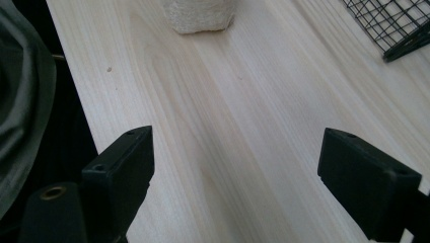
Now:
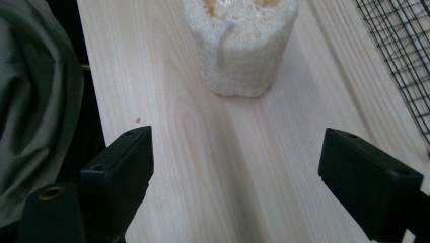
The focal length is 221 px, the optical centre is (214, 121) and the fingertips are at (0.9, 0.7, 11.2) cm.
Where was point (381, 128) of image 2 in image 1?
[338, 43]
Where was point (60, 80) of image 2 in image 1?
[30, 64]
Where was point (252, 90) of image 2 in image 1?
[213, 19]
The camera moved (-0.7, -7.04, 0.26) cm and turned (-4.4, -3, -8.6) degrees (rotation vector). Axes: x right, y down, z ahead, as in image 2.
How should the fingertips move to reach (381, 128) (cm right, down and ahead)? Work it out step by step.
In image 1: (338, 43)
Lens distortion: small
Corrected for the turn = (338, 43) rotated by (4.4, 3, 8.6) degrees = (370, 42)
Shift in y = 42 - 128 = -86 px
Pixels from centre = 42 - 121 = -79 px
Depth = (focal length * move down - pixels from centre * move ahead) / shift = (221 * (-7.04) - (-79) * 0.26) / (-86) = (-1555.84 - (-20.54)) / (-86) = -1535.3 / (-86) = 17.9 cm
Right of the camera ~ 13.7 cm
Down from the camera ~ 0.6 cm
Offset = (right, down, depth) - fingertips = (13.7, 0.6, 17.9) - (0.9, 0.7, 11.2) = (12.8, -0.1, 6.7) cm
Between the fingers? no
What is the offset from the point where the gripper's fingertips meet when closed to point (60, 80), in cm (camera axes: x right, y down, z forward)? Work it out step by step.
In image 1: (30, 64)
Lens distortion: small
Corrected for the turn = (30, 64) rotated by (4.4, 3, 8.6) degrees = (56, 22)
Shift in y = 22 - 80 = -58 px
Pixels from centre = 22 - 121 = -99 px
Depth = (focal length * move down - pixels from centre * move ahead) / shift = (221 * (-7.04) - (-99) * 0.26) / (-58) = (-1555.84 - (-25.74)) / (-58) = -1530.1 / (-58) = 26.4 cm
Right of the camera ~ -18.6 cm
Down from the camera ~ -4.9 cm
Offset = (right, down, depth) - fingertips = (-18.6, -4.9, 26.4) - (0.9, 0.7, 11.2) = (-19.5, -5.6, 15.2) cm
Between the fingers? no
